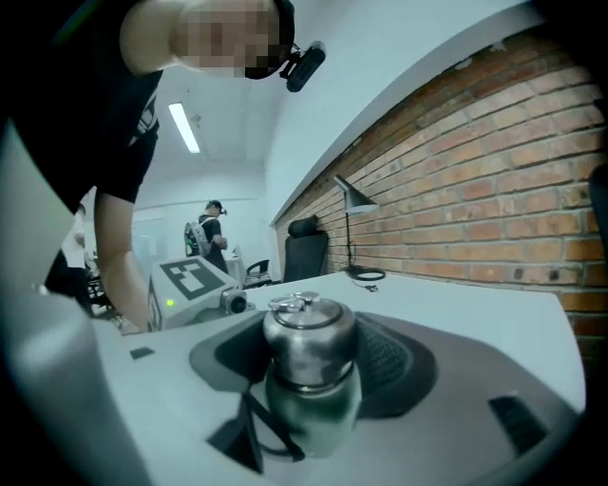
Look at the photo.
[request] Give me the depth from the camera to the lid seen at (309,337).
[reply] 8 cm.
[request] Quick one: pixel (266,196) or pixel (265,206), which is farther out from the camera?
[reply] Pixel (265,206).
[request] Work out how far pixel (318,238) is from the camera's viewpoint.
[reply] 111 cm.
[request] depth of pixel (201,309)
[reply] 10 cm.
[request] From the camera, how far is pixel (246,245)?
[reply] 321 cm.
